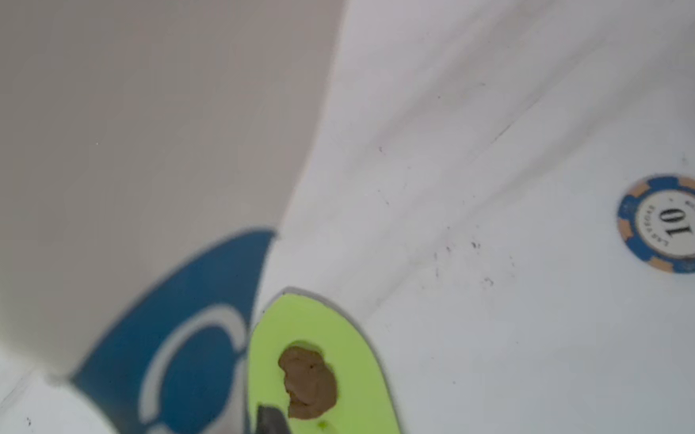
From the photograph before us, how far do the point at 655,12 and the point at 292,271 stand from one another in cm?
21.8

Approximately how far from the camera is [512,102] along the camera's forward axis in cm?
30.8

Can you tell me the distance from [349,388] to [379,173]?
0.352 ft

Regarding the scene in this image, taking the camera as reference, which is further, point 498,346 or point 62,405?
point 62,405

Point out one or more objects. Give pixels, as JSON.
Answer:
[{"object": "brush", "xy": [97, 18]}]

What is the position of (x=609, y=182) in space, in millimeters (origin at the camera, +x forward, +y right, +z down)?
(296, 117, -18)

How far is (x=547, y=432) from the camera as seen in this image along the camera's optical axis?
28.5 centimetres

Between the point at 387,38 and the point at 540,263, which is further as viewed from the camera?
the point at 387,38

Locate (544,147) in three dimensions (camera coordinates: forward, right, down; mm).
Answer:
(303, 93, -35)

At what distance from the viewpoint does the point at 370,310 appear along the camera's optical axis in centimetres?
30.3

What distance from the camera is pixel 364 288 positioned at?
30.5 centimetres

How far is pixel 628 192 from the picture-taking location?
0.963 ft

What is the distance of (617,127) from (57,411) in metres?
0.35

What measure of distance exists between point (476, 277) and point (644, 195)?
0.263ft

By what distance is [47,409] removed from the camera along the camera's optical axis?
32.3 centimetres

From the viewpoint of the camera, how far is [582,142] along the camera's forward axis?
0.30 m

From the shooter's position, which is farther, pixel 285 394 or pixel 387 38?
pixel 387 38

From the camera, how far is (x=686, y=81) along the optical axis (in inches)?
11.74
